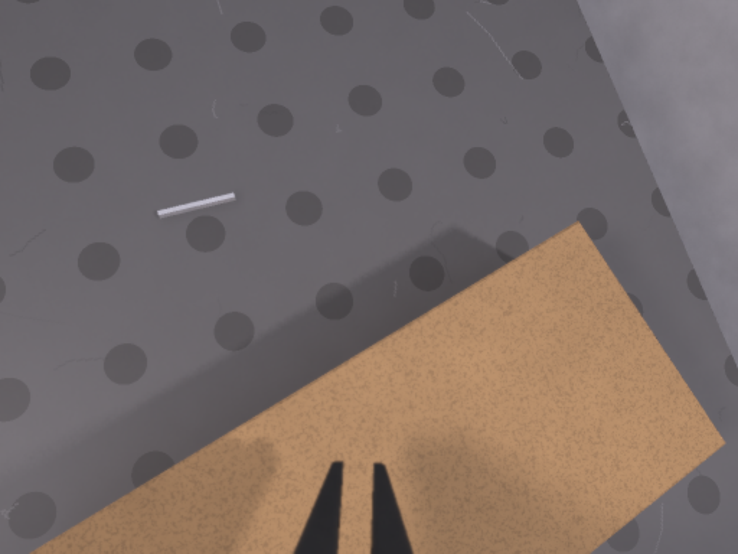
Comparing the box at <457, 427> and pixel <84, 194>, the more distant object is pixel <84, 194>.
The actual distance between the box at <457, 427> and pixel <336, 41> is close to 183 mm.
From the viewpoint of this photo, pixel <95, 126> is 244 mm away.
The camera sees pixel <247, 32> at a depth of 266 mm.
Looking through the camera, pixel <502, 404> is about 190 mm away.
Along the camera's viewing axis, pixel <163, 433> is 222 mm out.
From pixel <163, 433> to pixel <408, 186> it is 142 mm.
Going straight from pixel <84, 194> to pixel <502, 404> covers 180 mm.
